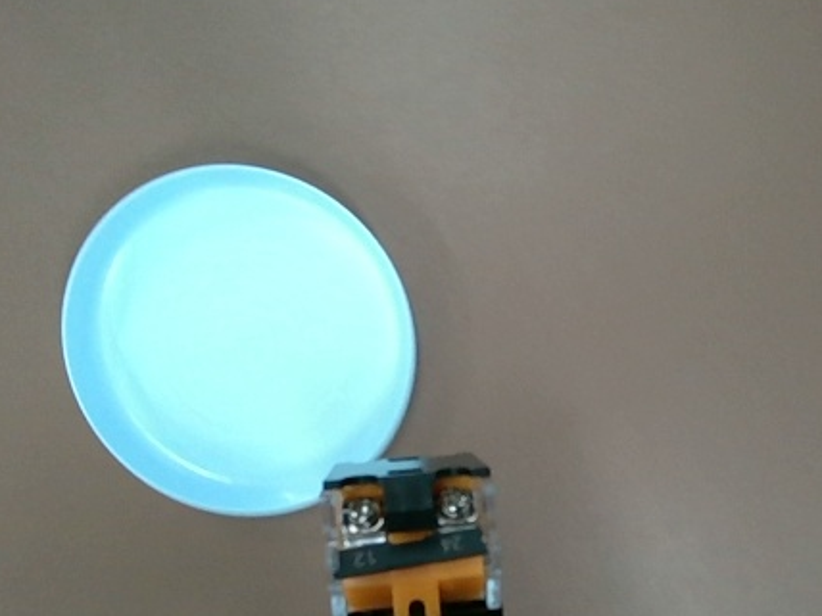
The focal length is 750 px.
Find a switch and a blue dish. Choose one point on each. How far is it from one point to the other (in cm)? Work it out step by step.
Switch: pixel (411, 582), depth ≈ 13.2 cm
Blue dish: pixel (237, 340), depth ≈ 40.9 cm
Offset in the image plane ≈ 14.0 cm
Depth offset = 40.9 - 13.2 = 27.7 cm
Straight-line distance = √(offset in the image plane² + depth offset²) = √(14.0² + 27.7²) = 31.0 cm
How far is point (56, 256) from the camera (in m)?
0.400
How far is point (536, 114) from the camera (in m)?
0.390
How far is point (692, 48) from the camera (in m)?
0.384
